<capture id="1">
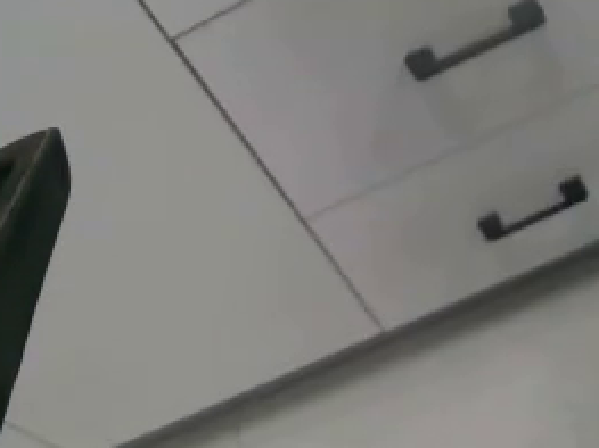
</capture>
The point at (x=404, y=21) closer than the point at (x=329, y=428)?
yes

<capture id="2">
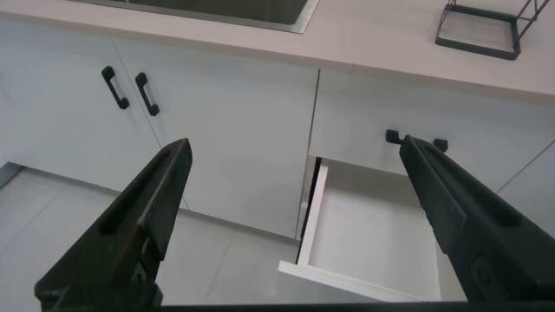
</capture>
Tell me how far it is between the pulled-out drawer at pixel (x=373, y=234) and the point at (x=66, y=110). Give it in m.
0.868

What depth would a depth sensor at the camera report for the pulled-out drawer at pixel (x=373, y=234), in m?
0.710

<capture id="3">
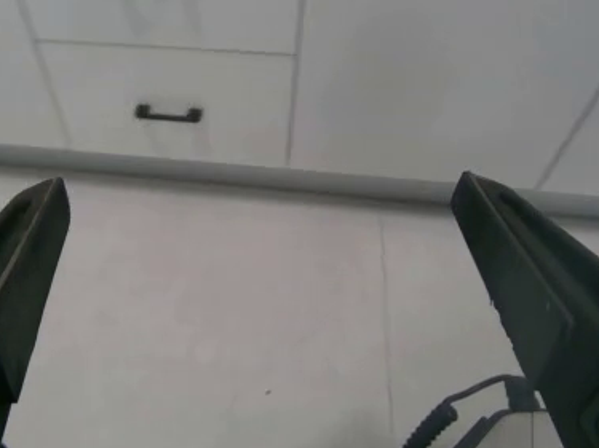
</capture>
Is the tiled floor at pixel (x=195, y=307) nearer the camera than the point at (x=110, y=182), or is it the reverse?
tiled floor at pixel (x=195, y=307)

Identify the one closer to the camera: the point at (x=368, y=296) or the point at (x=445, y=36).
point at (x=445, y=36)

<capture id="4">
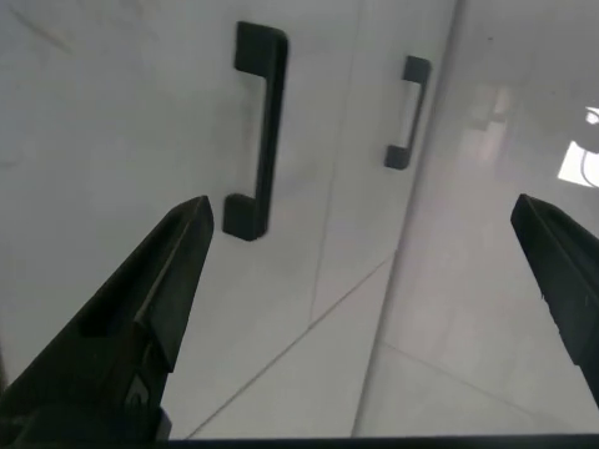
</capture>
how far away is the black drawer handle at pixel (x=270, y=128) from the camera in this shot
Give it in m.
0.213

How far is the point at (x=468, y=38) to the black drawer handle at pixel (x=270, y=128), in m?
0.456

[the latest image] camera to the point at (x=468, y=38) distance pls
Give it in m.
0.539

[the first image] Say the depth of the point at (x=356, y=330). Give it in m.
0.801

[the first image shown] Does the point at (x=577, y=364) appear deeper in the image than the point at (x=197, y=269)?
yes

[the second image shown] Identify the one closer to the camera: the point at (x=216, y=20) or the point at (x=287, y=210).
point at (x=216, y=20)

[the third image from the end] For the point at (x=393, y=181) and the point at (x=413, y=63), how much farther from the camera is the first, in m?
0.367

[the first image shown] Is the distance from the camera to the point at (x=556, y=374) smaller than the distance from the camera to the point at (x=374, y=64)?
no

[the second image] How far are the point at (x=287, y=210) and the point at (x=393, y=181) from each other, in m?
0.318

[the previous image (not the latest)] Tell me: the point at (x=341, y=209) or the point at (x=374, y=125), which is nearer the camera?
point at (x=374, y=125)

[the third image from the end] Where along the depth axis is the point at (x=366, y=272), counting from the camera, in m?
0.651

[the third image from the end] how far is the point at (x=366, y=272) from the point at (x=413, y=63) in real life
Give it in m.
0.462

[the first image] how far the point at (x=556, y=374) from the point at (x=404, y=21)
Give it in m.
0.495

